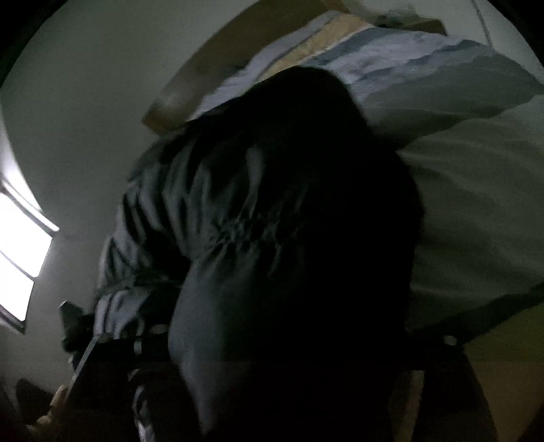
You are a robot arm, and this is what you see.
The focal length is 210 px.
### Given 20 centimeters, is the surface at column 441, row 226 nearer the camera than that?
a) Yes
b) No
a)

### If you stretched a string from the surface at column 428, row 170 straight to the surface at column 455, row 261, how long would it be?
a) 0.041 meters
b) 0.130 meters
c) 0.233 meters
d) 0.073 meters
d)

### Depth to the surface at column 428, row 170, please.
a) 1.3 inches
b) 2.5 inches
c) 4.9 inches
c)

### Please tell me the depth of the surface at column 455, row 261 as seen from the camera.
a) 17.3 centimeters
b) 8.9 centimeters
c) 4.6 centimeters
b)

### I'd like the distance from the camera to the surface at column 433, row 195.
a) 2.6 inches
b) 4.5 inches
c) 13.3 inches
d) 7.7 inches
b)

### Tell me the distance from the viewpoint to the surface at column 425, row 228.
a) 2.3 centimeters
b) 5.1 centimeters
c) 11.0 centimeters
c)

